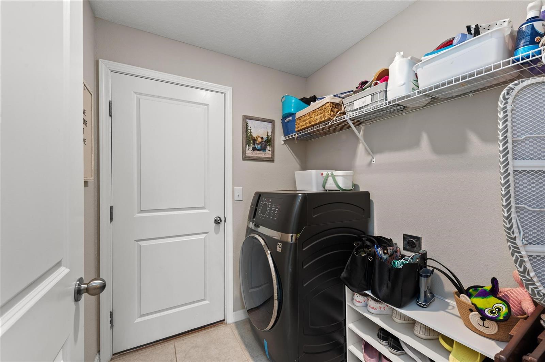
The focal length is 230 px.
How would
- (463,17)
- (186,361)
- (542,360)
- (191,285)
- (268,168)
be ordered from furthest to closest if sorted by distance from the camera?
(268,168), (191,285), (186,361), (463,17), (542,360)

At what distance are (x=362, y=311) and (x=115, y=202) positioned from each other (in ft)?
6.06

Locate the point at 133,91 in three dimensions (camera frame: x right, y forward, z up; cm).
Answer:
(-107, 177, 69)

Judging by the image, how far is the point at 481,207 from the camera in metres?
1.20

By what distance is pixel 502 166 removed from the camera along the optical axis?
604 mm

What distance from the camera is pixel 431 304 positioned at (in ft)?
4.07

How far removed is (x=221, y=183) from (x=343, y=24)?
62.6 inches

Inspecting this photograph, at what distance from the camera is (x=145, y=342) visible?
5.89 feet

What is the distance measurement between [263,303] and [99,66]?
6.56ft

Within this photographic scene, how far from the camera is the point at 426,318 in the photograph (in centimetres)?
111

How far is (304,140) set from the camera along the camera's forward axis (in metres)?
2.54

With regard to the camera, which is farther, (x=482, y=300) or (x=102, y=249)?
(x=102, y=249)

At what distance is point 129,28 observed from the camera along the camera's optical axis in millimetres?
1766

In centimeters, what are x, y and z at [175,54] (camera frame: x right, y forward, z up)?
(-81, 193, 106)

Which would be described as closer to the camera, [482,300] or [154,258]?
[482,300]

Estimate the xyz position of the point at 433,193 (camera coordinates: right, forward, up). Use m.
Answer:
(0.98, 1.40, -0.08)

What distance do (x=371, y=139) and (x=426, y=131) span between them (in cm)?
41

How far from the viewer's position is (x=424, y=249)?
1.44 m

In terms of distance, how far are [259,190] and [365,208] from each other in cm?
100

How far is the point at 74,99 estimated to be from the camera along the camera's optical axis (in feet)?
1.98

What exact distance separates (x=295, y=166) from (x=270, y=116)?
59 centimetres

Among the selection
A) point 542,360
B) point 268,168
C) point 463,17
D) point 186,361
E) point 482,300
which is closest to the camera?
point 542,360

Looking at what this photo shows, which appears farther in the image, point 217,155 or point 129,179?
point 217,155
